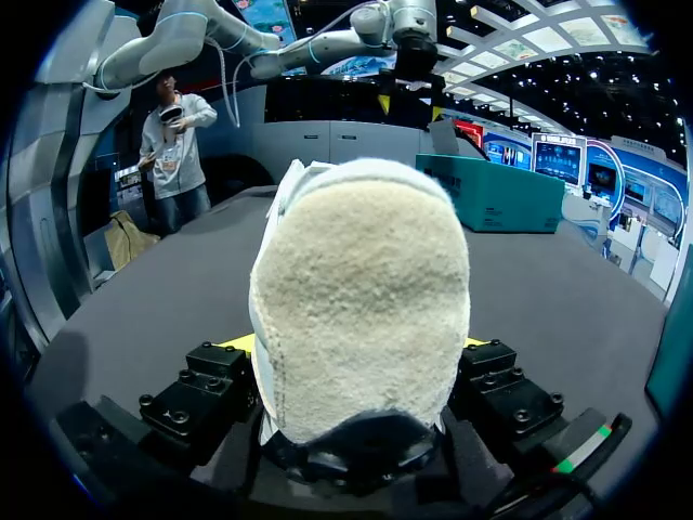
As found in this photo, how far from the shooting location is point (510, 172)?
34.9 centimetres

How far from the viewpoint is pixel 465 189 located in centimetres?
42.2

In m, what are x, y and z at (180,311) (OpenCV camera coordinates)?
(-0.163, 0.059, 0.169)

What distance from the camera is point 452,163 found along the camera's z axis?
1.510ft

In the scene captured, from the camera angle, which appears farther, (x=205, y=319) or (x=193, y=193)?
(x=193, y=193)

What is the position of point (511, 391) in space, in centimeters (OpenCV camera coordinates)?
(5.2, 4.6, 5.0)

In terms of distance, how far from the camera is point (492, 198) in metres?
0.372

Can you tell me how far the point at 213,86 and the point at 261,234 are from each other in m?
3.328

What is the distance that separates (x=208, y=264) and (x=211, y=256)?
3.0 cm

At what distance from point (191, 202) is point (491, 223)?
1459 mm

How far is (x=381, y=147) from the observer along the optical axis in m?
2.405

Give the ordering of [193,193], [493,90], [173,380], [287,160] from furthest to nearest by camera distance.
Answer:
1. [493,90]
2. [287,160]
3. [193,193]
4. [173,380]

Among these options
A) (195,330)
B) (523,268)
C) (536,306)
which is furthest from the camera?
(523,268)

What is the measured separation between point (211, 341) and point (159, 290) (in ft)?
0.407

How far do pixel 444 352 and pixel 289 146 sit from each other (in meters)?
2.606

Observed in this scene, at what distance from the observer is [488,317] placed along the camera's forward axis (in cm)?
17.6

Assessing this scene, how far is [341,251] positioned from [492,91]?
6.927m

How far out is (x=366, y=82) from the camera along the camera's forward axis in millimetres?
2166

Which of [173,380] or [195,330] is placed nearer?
[173,380]

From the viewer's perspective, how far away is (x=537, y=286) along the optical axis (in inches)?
8.53

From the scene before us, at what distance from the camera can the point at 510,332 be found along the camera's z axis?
155mm

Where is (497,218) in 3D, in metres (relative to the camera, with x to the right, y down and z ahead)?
(0.292, -0.062, 0.388)

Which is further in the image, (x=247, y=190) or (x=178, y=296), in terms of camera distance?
(x=247, y=190)
